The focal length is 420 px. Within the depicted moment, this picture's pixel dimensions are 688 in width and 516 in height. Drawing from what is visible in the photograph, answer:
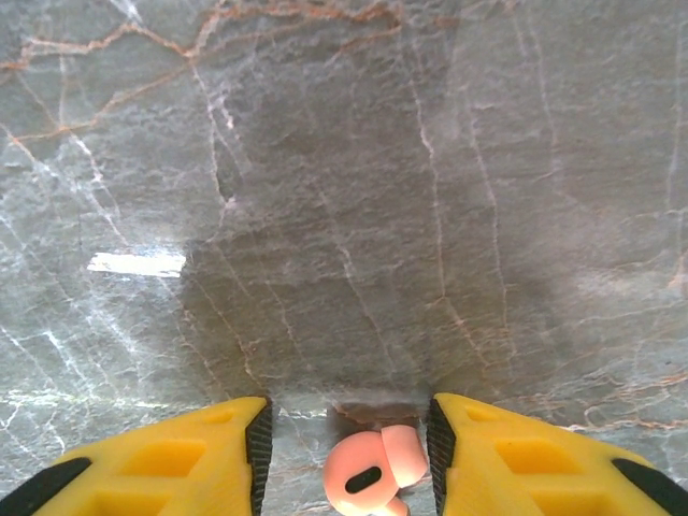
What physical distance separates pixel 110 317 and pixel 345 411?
0.170ft

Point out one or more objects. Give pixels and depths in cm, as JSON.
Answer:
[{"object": "pink earbud", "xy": [371, 476], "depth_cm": 8.5}]

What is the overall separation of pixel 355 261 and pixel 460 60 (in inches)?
1.44

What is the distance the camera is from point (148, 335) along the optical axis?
83mm

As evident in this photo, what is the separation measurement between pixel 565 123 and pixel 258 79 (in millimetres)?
48

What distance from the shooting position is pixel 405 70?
0.062m

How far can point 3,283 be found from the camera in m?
0.078

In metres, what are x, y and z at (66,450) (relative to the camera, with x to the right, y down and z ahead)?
(-0.066, 0.046, 0.097)

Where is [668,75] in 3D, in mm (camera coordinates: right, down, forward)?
(48, -27, 63)

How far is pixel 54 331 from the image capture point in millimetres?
83

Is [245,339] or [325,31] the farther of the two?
[245,339]

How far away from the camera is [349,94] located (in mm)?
64

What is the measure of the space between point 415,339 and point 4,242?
78 millimetres

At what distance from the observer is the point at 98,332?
0.083m

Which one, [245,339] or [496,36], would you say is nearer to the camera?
[496,36]

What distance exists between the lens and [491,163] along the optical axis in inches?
2.69

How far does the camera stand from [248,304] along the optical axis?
0.263ft
